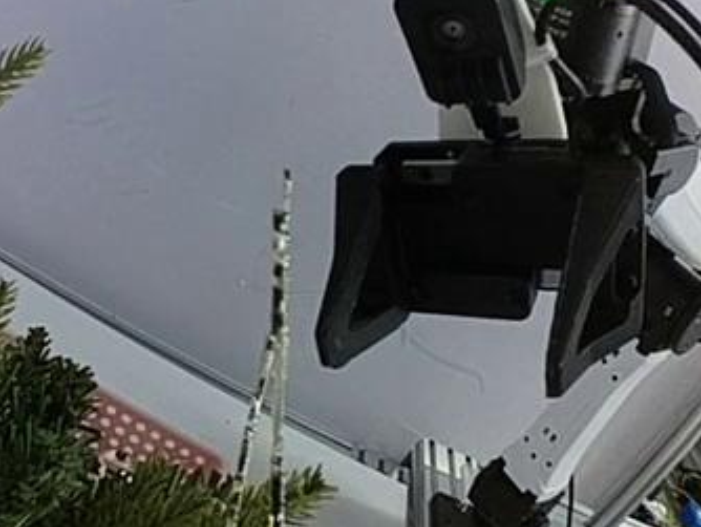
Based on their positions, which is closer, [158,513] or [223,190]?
[158,513]

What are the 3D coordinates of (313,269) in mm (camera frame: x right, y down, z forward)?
(-42, 7, 822)

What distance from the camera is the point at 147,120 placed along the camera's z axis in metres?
0.762

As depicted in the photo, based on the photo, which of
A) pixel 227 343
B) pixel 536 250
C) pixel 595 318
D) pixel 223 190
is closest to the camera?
pixel 595 318

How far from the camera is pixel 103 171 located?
0.788m

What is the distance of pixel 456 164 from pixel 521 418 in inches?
28.06

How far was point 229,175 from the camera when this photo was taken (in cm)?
78.2

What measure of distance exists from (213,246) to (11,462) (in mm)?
656

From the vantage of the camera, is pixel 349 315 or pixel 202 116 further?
pixel 202 116

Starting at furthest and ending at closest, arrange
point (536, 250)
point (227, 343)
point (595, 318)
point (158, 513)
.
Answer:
1. point (227, 343)
2. point (536, 250)
3. point (595, 318)
4. point (158, 513)

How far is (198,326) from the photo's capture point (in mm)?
859

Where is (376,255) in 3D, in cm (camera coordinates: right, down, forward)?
(1.0, -0.3, 27.4)

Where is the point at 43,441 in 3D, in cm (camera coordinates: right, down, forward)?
(-8.4, 5.1, 18.1)

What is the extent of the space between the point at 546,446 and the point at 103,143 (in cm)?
57.3

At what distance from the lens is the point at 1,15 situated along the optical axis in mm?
719

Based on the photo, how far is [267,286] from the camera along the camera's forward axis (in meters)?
0.834

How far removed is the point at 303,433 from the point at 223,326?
0.164 m

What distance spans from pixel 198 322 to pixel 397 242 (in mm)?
606

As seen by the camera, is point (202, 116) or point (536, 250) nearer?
point (536, 250)

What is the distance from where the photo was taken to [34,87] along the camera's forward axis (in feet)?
2.466

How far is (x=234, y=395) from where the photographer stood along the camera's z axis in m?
0.844

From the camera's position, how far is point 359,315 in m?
0.260

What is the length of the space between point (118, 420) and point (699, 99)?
2.239 feet
